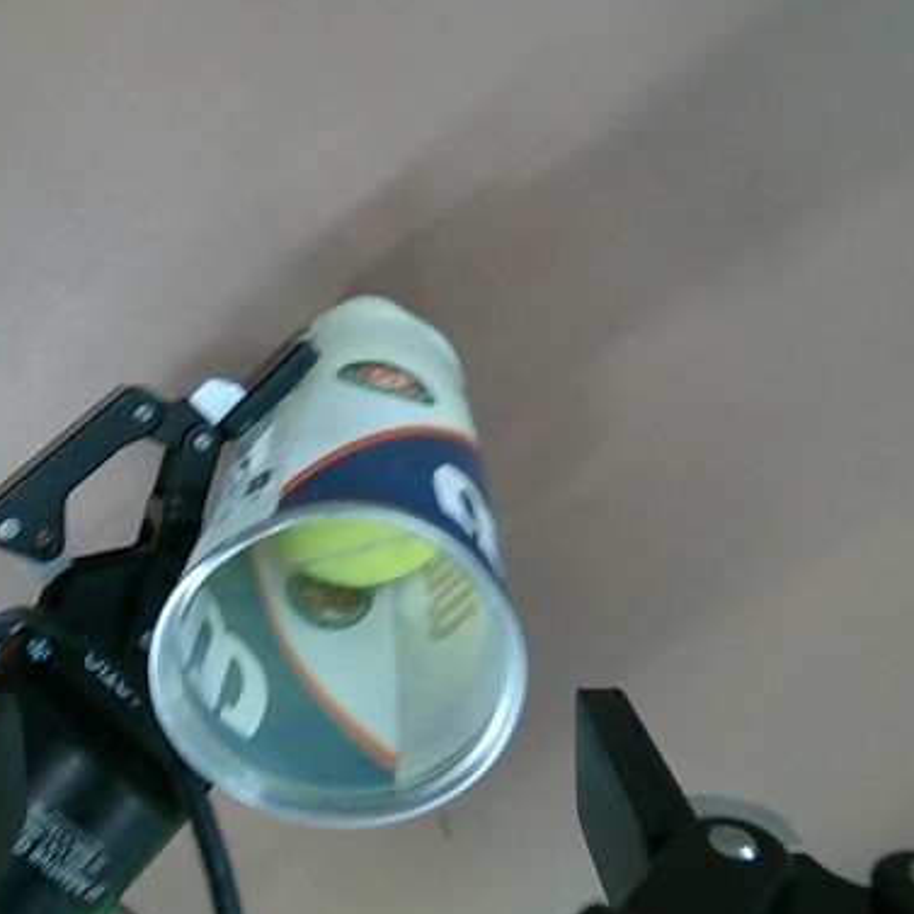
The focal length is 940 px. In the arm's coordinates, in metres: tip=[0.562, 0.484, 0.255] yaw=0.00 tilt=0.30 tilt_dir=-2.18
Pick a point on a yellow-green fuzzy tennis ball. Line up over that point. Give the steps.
Yellow-green fuzzy tennis ball: pixel (350, 549)
Spot straight below the gripper: (433, 297)
Gap right in the image: about -0.005 m
Gap up in the image: about -0.015 m
Image right, in the arm's axes = (cos(yaw), sin(yaw)) = (cos(0.00), sin(0.00)) = (1.000, 0.000)
Image up, in the arm's axes = (-sin(yaw), cos(yaw)) = (0.000, 1.000)
Move = gap right * image right + gap up * image up = -0.005 * (1.000, 0.000) + (-0.015) * (0.000, 1.000) = (-0.005, -0.015) m
Target = tip + move = (0.562, 0.484) + (-0.005, -0.015) = (0.557, 0.469) m
Length of the move = sqrt((-0.005)^2 + (-0.015)^2) = 0.016 m
Already lined up (within 0.02 m)? 0.016 < 0.02, so yes
